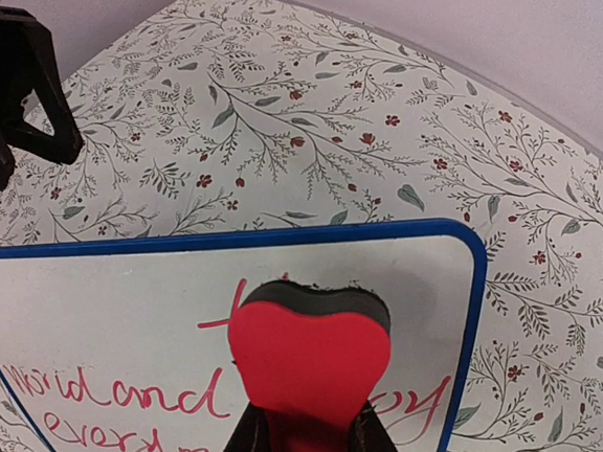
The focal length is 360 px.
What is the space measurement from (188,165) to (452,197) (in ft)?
0.898

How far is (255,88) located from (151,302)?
1.110ft

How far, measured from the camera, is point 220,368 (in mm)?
153

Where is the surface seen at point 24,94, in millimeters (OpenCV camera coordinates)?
(-147, -70, 141)

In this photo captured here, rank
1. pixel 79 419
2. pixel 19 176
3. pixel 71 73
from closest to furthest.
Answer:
pixel 79 419 < pixel 19 176 < pixel 71 73

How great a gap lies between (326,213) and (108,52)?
1.621 feet

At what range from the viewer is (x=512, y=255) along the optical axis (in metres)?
0.292

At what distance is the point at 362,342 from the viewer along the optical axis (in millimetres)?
74

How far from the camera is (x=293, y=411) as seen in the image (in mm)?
80

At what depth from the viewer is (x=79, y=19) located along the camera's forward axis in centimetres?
47.7

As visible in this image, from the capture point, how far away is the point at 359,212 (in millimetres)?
325

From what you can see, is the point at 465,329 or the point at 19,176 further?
the point at 19,176

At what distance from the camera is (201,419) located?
16.6cm

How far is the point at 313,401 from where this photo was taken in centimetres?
7.8

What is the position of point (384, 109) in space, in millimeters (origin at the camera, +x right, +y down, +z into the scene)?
(94, -132, 383)

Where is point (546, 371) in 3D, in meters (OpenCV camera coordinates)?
(0.212, 0.126, 0.241)

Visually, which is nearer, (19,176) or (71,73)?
(19,176)

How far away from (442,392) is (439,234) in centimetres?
8.6

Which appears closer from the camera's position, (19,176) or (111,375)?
(111,375)

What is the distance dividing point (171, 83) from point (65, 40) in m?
0.281

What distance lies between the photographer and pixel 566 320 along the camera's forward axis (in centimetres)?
25.8

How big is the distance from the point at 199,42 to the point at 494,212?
0.466 m

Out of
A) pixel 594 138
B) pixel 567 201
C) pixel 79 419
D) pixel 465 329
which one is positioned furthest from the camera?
pixel 594 138
